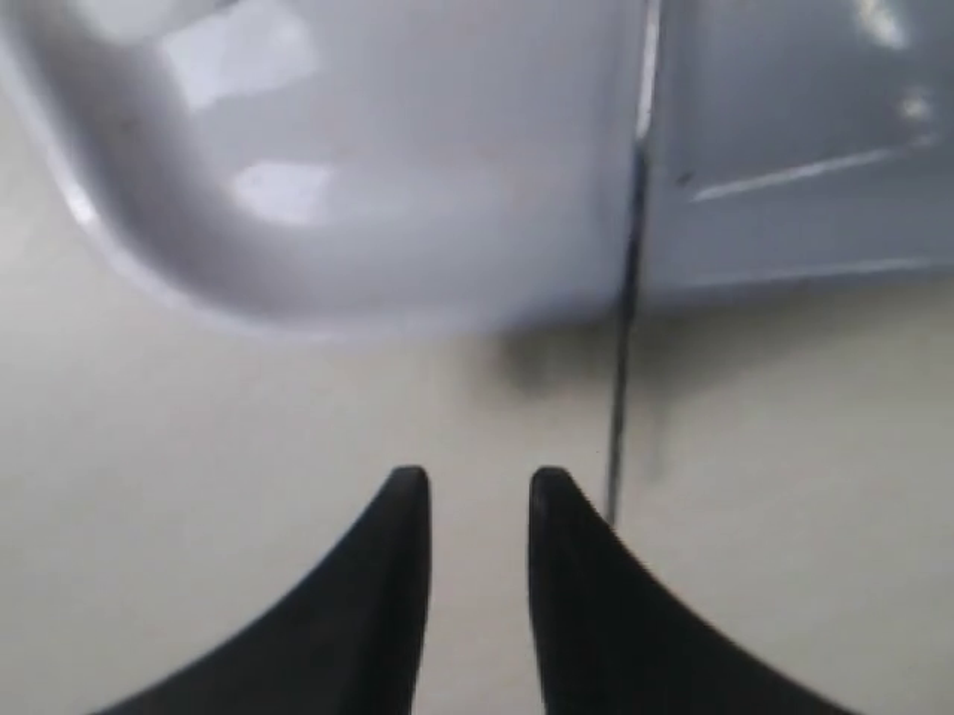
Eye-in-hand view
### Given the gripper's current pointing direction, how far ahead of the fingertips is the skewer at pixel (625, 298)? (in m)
~0.023 metres

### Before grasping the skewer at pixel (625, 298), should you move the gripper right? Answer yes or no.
yes

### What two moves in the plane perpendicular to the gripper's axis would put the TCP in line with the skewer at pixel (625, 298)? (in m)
right: 0.025 metres; up: 0.030 metres

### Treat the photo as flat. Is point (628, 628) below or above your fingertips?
below

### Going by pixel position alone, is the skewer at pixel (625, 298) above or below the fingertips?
above

